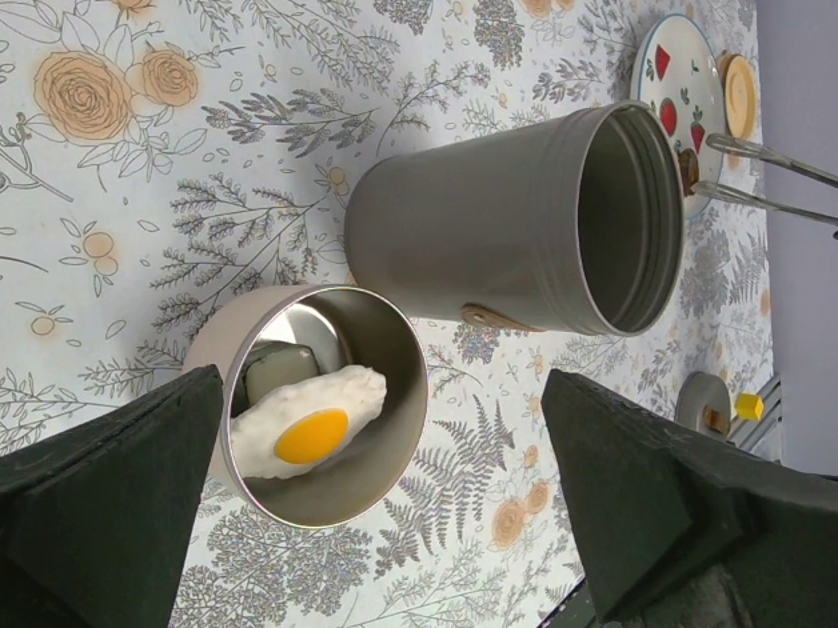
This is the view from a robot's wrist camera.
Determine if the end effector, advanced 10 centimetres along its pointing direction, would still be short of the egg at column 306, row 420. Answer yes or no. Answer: No
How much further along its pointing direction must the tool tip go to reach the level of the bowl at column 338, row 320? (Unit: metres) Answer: The remaining forward travel before the fingers are even with the bowl at column 338, row 320 is 0.127 metres.
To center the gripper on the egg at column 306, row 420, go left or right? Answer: From the hand's current position, the egg at column 306, row 420 is to the left.
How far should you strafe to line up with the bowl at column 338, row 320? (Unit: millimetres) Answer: Laterally, the bowl at column 338, row 320 lies away from the gripper tips by 30 millimetres to the left.
